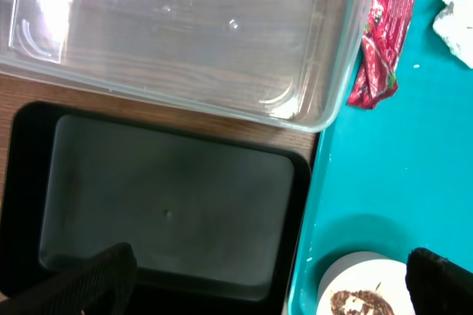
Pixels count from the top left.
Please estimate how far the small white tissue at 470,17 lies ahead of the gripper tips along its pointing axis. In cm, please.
Around 23.1 cm forward.

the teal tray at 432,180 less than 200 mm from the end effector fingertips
No.

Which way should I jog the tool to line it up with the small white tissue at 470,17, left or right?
Right, no doubt.

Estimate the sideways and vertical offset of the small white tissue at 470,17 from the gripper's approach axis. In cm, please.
Move the gripper 19.0 cm right and 7.5 cm up.

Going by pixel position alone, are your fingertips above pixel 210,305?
Yes.

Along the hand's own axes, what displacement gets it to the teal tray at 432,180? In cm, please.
In the gripper's frame, the offset from the fingertips to the teal tray at 432,180 is 17.8 cm right, 8.9 cm down and 20.1 cm forward.

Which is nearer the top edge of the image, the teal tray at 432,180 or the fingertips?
The teal tray at 432,180 is closer to the top edge than the fingertips.

